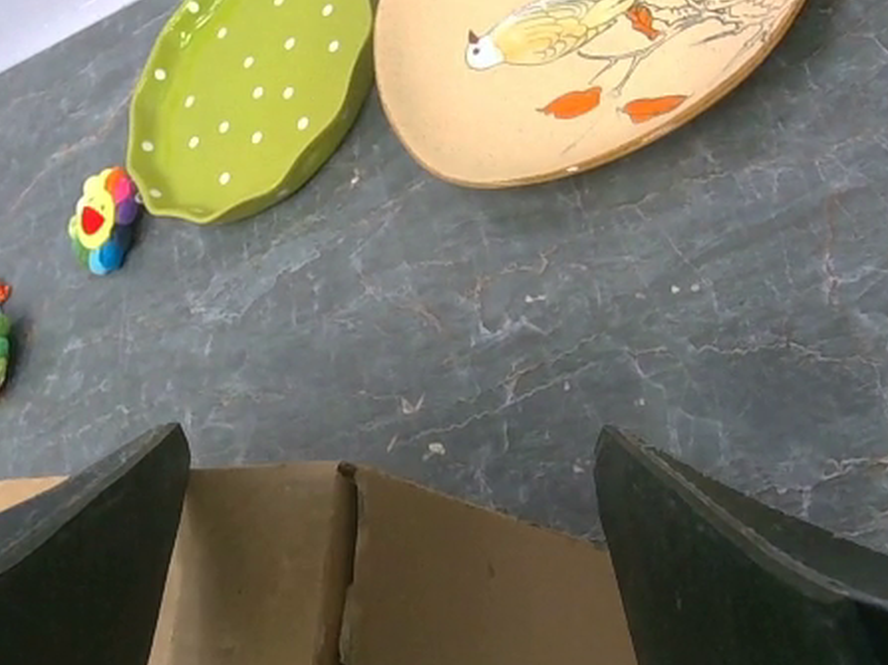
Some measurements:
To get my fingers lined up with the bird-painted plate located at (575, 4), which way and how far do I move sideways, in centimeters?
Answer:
8.1cm right.
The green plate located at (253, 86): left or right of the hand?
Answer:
For the green plate located at (253, 86), it's left.
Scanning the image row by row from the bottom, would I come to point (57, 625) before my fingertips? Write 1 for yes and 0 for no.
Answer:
1.
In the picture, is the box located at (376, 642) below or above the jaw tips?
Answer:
In the picture, the box located at (376, 642) is below the jaw tips.
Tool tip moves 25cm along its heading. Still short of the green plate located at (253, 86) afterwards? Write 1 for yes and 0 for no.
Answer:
1
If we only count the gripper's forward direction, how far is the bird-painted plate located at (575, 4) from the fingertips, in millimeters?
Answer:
Close to 255mm.
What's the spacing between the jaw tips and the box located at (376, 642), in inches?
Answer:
I estimate 1.5in.
